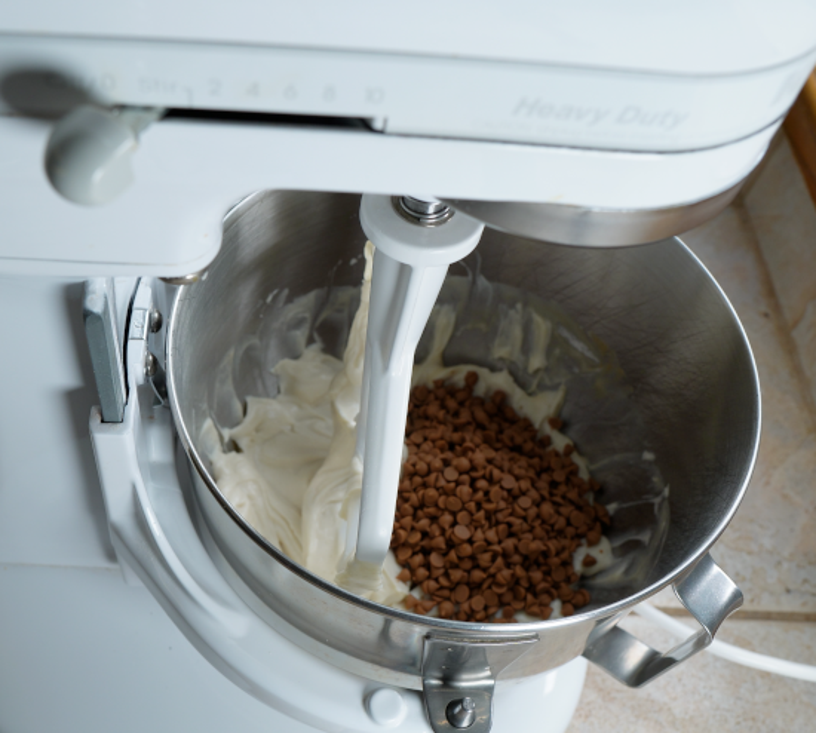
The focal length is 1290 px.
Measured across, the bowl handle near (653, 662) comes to 1.0 inches.
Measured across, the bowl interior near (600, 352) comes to 7.0 inches.
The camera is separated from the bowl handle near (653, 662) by 19.5 inches.
